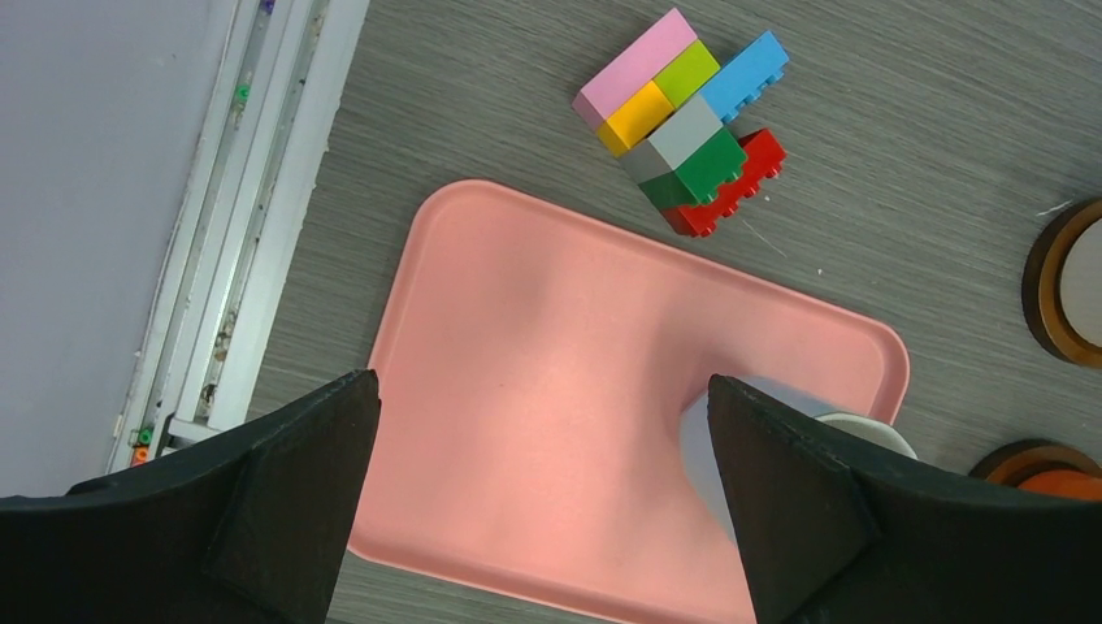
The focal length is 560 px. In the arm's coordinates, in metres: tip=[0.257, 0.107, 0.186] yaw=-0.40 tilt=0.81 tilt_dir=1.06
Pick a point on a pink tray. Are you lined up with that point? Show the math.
Pink tray: at (560, 330)
Going straight down, the gripper lands at: (511, 325)
Gap right in the image ≈ 0.028 m
Gap up in the image ≈ -0.004 m
Image right, in the arm's axes = (cos(yaw), sin(yaw)) = (cos(-0.40), sin(-0.40)) = (0.921, -0.389)
Image up, in the arm's axes = (-sin(yaw), cos(yaw)) = (0.389, 0.921)
Move = gap right × image right + gap up × image up = 0.028 × (0.921, -0.389) + (-0.004) × (0.389, 0.921) = (0.024, -0.015) m
Target = tip + move = (0.257, 0.107) + (0.024, -0.015) = (0.281, 0.092) m
Length of the move = √(0.024² + (-0.015)²) = 0.028 m
Lined up (within 0.02 m)? 0.028 ≥ 0.02, so no
